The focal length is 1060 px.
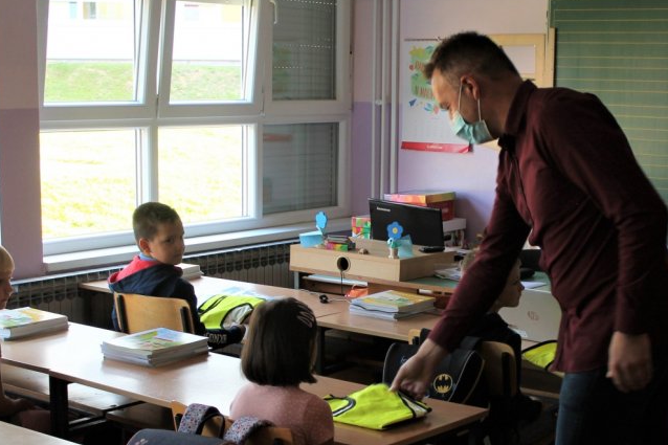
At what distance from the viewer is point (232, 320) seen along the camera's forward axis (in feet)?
15.3

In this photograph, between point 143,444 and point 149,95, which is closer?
point 143,444

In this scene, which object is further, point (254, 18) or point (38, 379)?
point (254, 18)

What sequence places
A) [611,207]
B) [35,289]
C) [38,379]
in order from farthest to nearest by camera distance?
[35,289]
[38,379]
[611,207]

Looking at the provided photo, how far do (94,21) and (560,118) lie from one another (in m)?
3.82

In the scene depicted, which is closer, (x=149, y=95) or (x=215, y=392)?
(x=215, y=392)

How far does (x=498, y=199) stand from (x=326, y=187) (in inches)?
178

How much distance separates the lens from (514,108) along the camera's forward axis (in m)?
2.38

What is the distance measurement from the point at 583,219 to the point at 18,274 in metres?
3.47

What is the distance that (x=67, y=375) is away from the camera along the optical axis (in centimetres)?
352

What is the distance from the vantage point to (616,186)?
2.11m

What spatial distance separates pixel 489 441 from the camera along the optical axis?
3.47m

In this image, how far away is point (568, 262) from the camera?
2.30m

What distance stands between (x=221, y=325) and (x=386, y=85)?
103 inches

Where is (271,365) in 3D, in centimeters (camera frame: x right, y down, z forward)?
(-17, 38, 281)

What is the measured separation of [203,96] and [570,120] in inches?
166

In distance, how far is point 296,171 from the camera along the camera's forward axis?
22.5ft

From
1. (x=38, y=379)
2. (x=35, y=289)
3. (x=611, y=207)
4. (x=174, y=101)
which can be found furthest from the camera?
(x=174, y=101)

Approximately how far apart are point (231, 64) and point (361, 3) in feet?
3.48

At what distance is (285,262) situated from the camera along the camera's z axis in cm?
633

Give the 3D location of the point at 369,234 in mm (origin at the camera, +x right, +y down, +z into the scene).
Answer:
(190, 63, 5730)

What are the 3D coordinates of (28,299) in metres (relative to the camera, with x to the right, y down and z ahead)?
(-1.44, 0.37, 5.00)

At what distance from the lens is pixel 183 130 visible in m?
6.14
